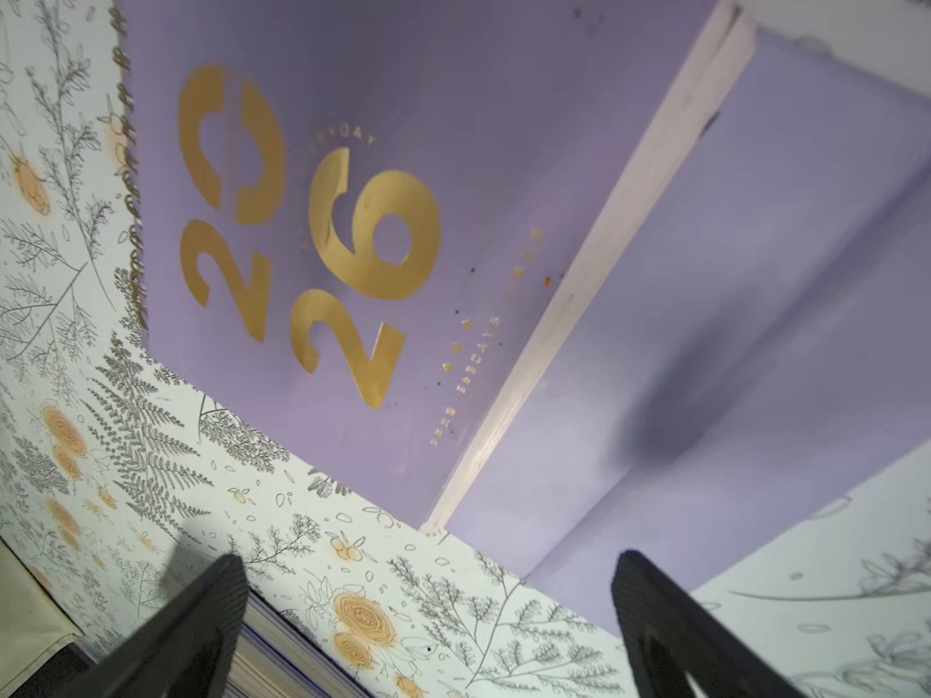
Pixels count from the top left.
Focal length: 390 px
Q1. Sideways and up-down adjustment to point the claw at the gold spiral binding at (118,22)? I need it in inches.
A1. 3.7 to the left, 4.6 up

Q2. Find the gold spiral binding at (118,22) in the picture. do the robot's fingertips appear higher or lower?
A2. lower

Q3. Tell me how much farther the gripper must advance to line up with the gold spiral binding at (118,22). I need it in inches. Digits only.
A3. 3.2

